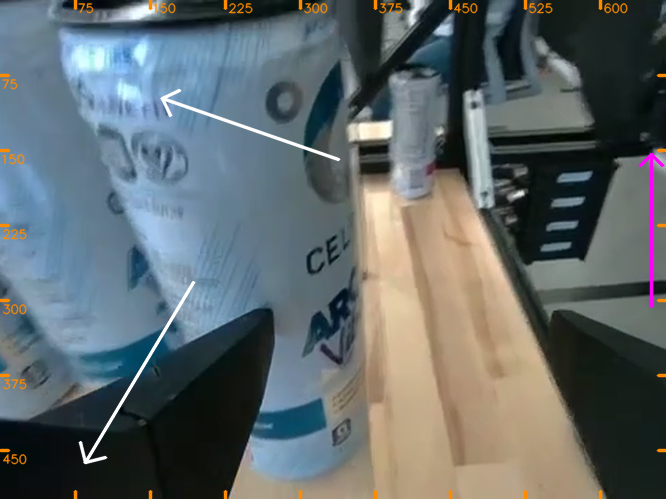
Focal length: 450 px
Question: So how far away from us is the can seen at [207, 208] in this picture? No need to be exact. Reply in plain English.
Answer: It's about 97 mm away.

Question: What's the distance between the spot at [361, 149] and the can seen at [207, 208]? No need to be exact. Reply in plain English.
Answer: About 610 mm apart.

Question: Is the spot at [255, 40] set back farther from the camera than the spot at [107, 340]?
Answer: no

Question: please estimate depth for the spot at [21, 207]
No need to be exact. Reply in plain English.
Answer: Depth: 128 mm.

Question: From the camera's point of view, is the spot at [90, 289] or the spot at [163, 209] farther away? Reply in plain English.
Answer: The spot at [90, 289] is the more distant one.

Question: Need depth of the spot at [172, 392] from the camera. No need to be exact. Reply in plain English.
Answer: I'd estimate 66 mm.

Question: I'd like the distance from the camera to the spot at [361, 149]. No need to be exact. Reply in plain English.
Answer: The depth is 686 mm.

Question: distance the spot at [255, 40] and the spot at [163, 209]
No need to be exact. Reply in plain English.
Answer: Around 40 mm, point to point.

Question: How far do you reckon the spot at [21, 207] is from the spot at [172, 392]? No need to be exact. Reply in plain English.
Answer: Close to 92 mm.

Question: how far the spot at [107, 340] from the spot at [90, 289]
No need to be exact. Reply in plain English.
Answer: Close to 22 mm.

